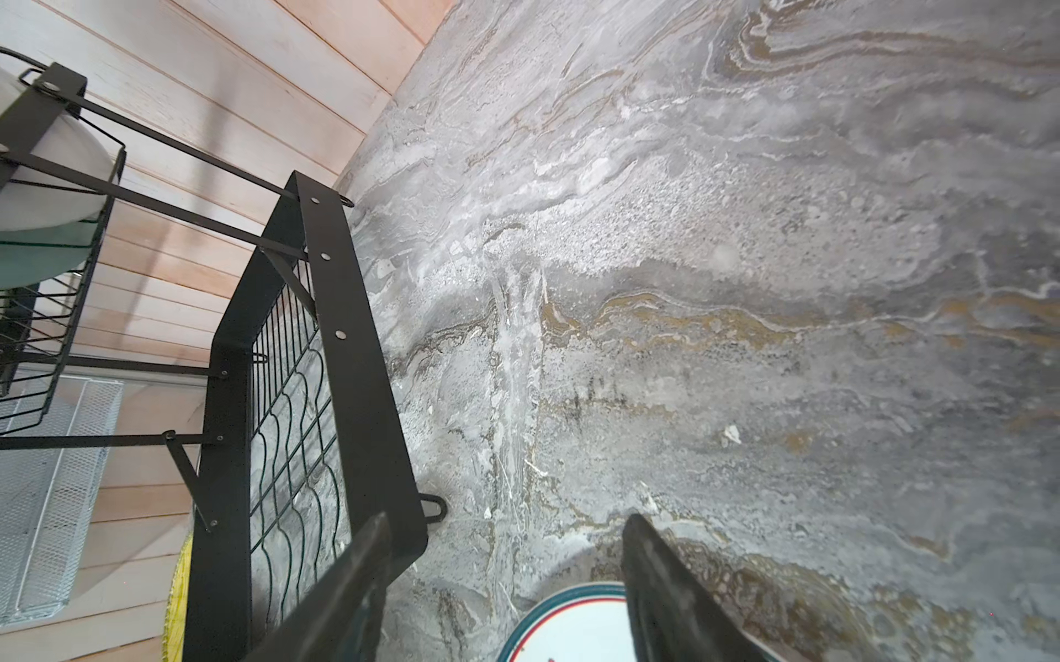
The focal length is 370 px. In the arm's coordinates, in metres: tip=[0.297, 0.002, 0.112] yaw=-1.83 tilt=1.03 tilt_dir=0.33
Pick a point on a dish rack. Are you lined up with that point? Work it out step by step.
Dish rack: at (355, 343)
Going straight down, the gripper lands at: (499, 536)
Error right in the picture ~ -0.197 m
Error up in the picture ~ 0.097 m
Picture right, in the arm's axes = (cos(yaw), sin(yaw)) = (cos(-1.83), sin(-1.83)) = (-0.256, -0.967)
Picture up, in the arm's axes = (-sin(yaw), cos(yaw)) = (0.967, -0.256)
Move = error right * picture right + error up * picture up = -0.197 * (-0.256, -0.967) + 0.097 * (0.967, -0.256) = (0.144, 0.166) m
Target = tip + move = (0.297, 0.002) + (0.144, 0.166) = (0.441, 0.168) m
Distance to move = sqrt(0.144**2 + 0.166**2) = 0.220 m
Lined up (within 0.02 m)? 0.220 >= 0.02, so no
